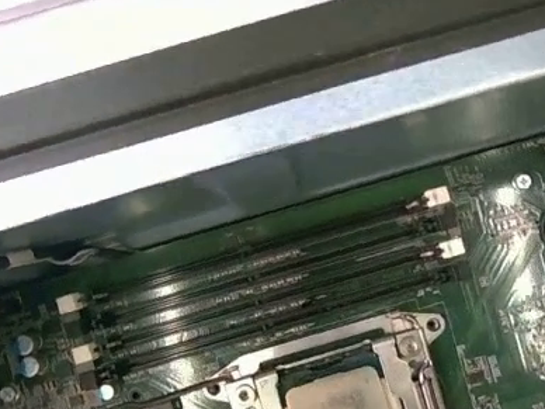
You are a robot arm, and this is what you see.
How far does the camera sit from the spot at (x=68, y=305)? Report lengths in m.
Depth: 0.213m.

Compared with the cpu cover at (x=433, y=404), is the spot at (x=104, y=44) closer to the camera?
no

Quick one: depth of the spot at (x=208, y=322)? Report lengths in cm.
Maybe 22.6cm.

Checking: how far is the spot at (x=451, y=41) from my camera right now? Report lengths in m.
0.083m from the camera.

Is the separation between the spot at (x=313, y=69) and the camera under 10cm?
yes

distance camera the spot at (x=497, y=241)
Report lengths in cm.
22.4cm, roughly.

